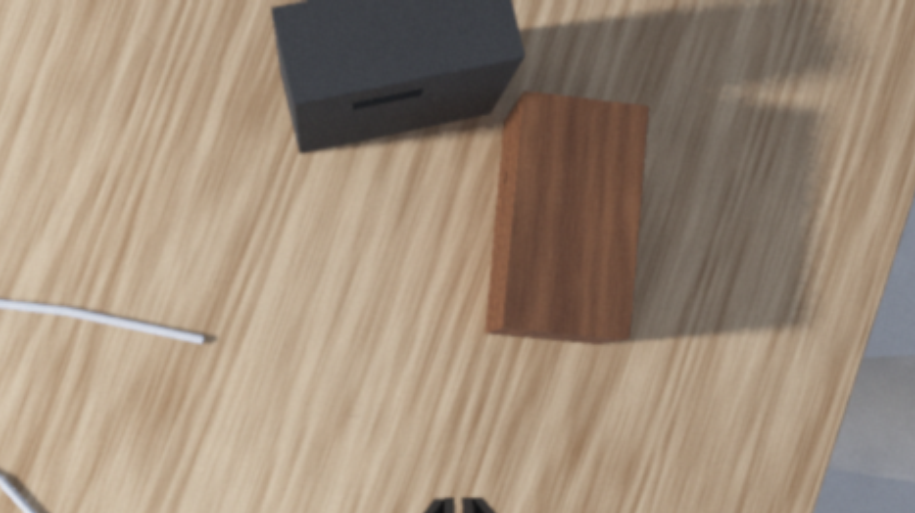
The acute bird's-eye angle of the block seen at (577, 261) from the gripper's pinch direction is 83 deg.
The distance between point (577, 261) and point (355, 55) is 115 mm.
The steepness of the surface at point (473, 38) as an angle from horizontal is 0 deg.
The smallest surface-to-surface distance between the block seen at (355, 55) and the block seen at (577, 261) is 6 mm.
